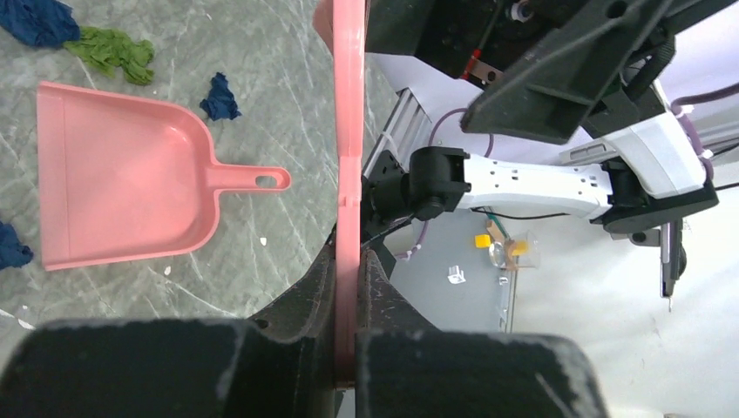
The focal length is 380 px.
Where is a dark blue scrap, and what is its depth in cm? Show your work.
Position in the image: (219, 104)
Endpoints: (201, 106), (232, 93)
Size in the image = sqrt((232 - 201)^2 + (106 - 93)^2) = 34 px
True size ≈ 3.7 cm
Distance = focal length * true size / size in the image = 380 * 3.7 / 34 = 41.4 cm
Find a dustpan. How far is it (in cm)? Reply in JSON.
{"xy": [134, 178], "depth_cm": 32.8}
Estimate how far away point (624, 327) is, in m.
1.247
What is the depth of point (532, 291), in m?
1.274
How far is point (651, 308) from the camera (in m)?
1.153
